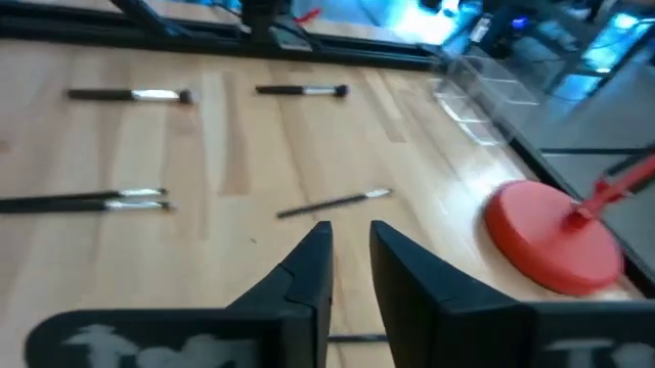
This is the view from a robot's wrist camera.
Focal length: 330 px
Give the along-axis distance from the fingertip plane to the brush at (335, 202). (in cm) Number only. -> 22.7
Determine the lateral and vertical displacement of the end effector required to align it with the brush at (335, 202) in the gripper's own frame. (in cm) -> 0.1 left and 9.1 down
